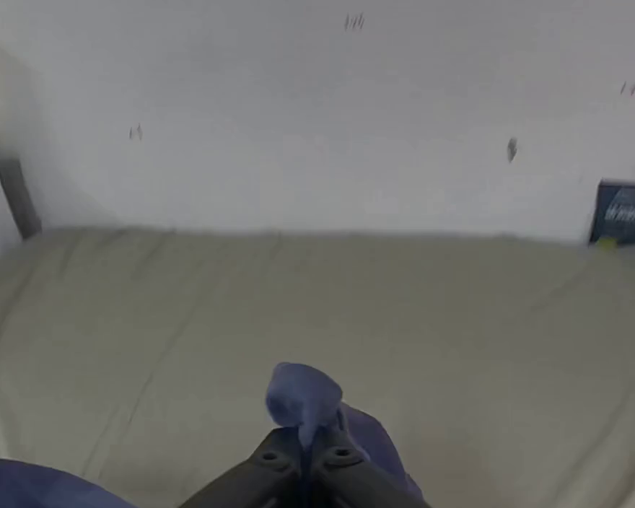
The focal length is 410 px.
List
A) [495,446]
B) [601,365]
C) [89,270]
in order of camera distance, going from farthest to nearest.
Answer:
[89,270] → [601,365] → [495,446]

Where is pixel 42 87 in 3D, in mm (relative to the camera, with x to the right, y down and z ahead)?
(-902, -554, 1079)

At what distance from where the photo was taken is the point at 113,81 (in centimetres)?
100.7

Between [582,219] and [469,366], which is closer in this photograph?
[469,366]

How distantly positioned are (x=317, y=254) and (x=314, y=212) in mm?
188

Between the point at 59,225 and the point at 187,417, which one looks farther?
the point at 59,225

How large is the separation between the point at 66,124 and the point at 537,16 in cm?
134.5

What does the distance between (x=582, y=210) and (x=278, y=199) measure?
0.763m

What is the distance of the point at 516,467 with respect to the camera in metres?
0.387

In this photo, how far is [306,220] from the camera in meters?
1.058

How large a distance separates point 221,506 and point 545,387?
0.540 m

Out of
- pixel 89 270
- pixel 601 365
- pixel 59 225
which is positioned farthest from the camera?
pixel 59 225

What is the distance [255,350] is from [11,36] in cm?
135.7

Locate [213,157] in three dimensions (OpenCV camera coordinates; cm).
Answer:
(-27.5, -25.6, 104.4)

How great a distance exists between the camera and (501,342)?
0.573m

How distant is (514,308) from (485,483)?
340 mm

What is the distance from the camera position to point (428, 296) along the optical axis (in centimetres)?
70.5

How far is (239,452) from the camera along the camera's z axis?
0.453m

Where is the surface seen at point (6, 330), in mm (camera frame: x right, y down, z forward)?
(-666, 162, 704)

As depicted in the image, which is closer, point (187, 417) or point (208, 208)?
point (187, 417)

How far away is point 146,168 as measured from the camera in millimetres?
1118

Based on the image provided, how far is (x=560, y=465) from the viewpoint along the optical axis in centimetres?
37.5

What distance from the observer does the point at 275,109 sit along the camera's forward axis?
941 millimetres
